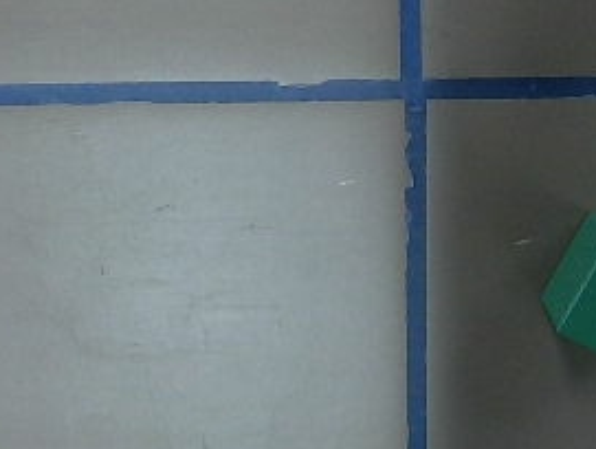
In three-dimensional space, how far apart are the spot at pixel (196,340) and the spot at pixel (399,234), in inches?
4.4 inches
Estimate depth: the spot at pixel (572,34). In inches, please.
18.0 inches
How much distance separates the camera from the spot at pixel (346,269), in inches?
19.3 inches
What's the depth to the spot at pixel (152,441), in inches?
20.4 inches
